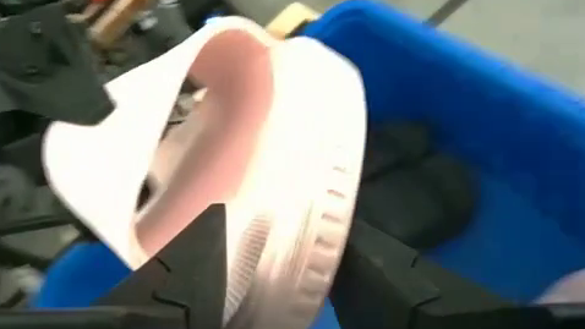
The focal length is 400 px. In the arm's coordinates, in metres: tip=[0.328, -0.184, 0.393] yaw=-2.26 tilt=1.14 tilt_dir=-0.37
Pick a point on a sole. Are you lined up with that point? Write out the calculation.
Sole: at (301, 199)
Spot straight below the gripper: (282, 219)
Offset right in the image: about 0.014 m
Offset up in the image: about -0.007 m (as if seen from straight overhead; perspective puts the point's pixel above the landing spot)
Image right, in the arm's axes = (cos(yaw), sin(yaw)) = (cos(-2.26), sin(-2.26)) = (-0.636, -0.772)
Image up, in the arm's axes = (-sin(yaw), cos(yaw)) = (0.772, -0.636)
Move = offset right * image right + offset up * image up = 0.014 * (-0.636, -0.772) + (-0.007) * (0.772, -0.636) = (-0.014, -0.006) m
Goal = tip + move = (0.328, -0.184) + (-0.014, -0.006) = (0.314, -0.190) m
Length of the move = sqrt((-0.014)^2 + (-0.006)^2) = 0.015 m
Lined up (within 0.02 m)? 0.015 < 0.02, so yes
